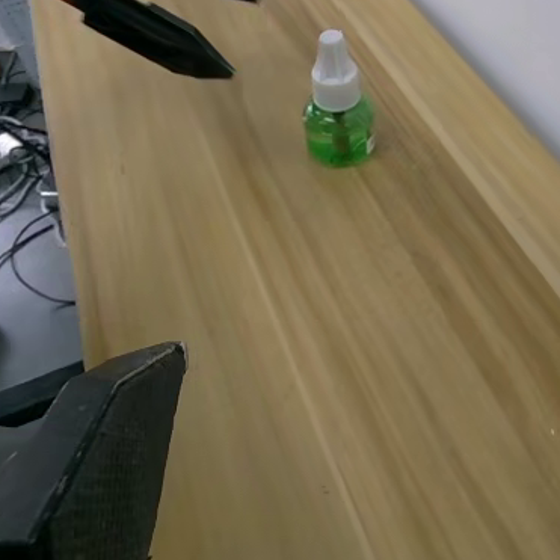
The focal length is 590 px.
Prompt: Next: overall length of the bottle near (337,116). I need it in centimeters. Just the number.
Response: 7.6

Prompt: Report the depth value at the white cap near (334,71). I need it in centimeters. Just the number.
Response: 33.4

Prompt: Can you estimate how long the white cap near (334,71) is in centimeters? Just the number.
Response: 4.4

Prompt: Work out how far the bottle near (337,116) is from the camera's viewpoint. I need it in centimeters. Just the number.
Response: 34.7

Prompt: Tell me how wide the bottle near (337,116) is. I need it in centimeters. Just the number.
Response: 3.3

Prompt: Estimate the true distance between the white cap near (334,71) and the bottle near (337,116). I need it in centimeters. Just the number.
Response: 2.6

